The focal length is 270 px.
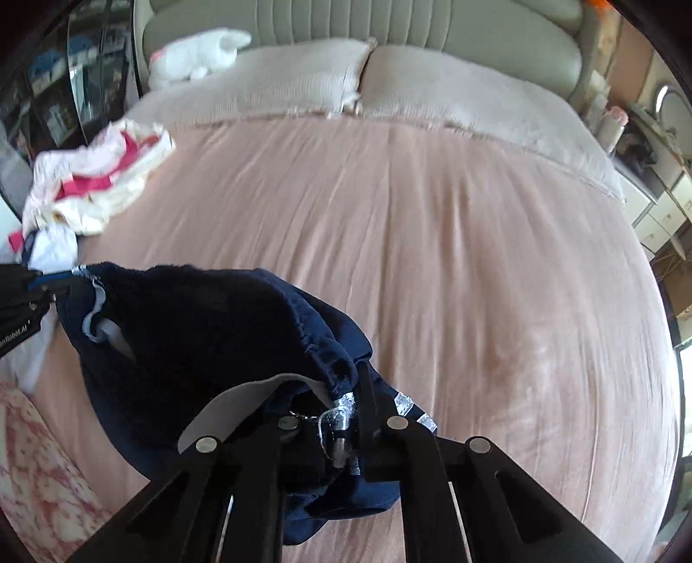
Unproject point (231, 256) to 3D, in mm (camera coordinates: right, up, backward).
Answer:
(-117, 45, -253)

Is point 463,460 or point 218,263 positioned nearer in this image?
point 463,460

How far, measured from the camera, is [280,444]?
70 millimetres

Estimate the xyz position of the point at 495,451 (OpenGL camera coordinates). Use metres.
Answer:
(0.045, -0.045, -0.062)

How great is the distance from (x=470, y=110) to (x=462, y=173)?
190 millimetres

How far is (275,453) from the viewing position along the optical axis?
0.214ft

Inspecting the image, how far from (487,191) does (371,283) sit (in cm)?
23.4

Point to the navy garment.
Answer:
(208,338)

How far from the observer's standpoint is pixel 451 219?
28.5 cm

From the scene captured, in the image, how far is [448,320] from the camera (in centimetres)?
22.9

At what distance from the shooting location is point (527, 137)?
363 mm

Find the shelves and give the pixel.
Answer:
(65, 87)

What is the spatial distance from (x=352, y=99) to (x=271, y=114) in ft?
0.481

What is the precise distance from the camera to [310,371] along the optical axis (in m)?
0.099

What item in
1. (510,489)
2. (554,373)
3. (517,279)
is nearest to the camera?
(510,489)

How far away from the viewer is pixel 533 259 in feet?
0.861

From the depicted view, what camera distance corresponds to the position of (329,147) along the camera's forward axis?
340mm

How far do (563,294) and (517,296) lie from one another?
7.9 centimetres

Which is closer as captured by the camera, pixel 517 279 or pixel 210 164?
pixel 517 279
